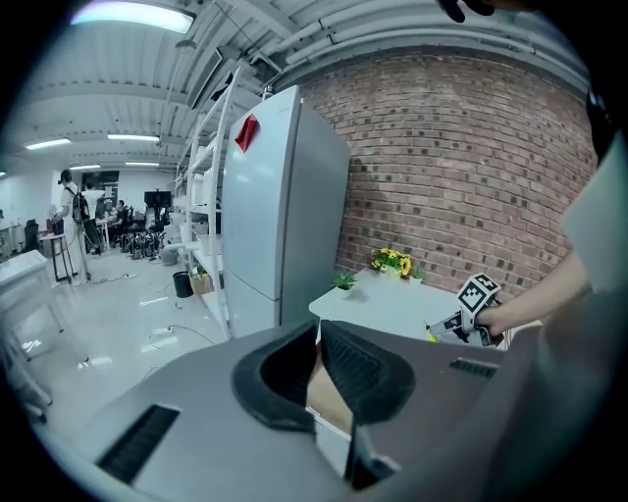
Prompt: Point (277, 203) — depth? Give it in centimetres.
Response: 47.7 cm

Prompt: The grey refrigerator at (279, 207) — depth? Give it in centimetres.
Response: 48.0 cm

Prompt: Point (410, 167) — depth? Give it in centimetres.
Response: 68.9 cm

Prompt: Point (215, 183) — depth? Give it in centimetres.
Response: 70.2 cm

